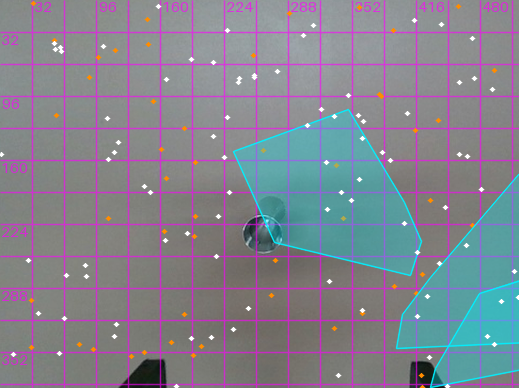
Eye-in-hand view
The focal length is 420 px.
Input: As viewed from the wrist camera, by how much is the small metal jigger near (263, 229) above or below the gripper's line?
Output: Up by 0.9cm
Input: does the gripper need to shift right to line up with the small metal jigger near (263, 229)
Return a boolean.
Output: False
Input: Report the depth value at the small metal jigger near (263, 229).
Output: About 50.9cm
